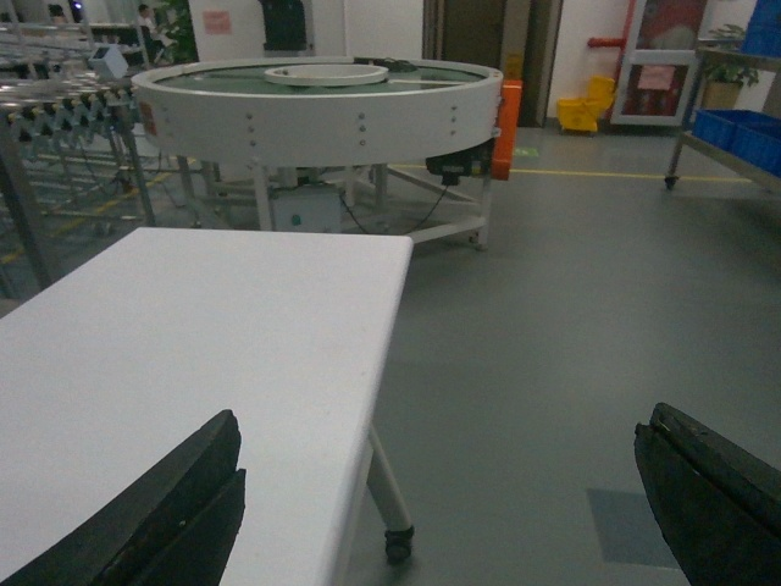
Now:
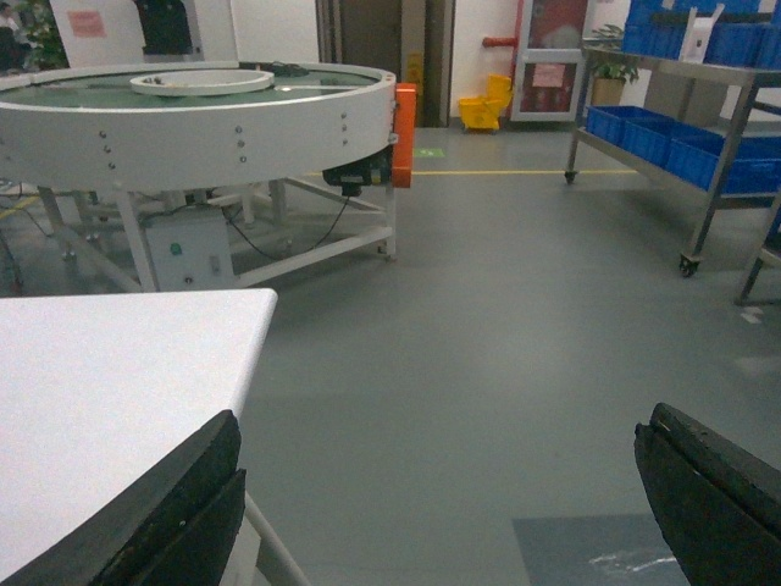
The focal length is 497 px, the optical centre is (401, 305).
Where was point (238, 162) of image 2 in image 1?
[359, 145]
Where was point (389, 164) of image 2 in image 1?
[490, 156]
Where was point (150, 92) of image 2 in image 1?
[282, 82]
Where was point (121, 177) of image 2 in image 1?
[259, 153]
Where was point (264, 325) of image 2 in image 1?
[405, 263]
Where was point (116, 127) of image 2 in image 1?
[260, 110]
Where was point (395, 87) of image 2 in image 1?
[502, 83]
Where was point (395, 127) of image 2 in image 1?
[499, 121]
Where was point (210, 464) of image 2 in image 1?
on the gripper
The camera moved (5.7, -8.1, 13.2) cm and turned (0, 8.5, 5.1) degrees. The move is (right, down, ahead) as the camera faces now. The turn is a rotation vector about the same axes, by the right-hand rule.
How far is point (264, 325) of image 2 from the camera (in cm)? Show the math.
Same point in image 1: (405, 263)
Lens distortion: small
Without the rotation = (405, 263) rotated by (0, -8.5, -5.1) degrees = (327, 266)
Shift in x = 327 - 264 = 63 px
Pixels from centre = 327 - 401 = -74 px
Depth = (focal length · move right - pixels from centre · move ahead) / shift = (497 · 5.7 - (-74) · 13.2) / 63 = (2832.9 - (-976.8)) / 63 = 3809.7 / 63 = 60.5 cm
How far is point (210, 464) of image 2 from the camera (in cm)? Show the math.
Same point in image 1: it moves with the camera, so can't triangulate
Depth ≈ 8.6 cm
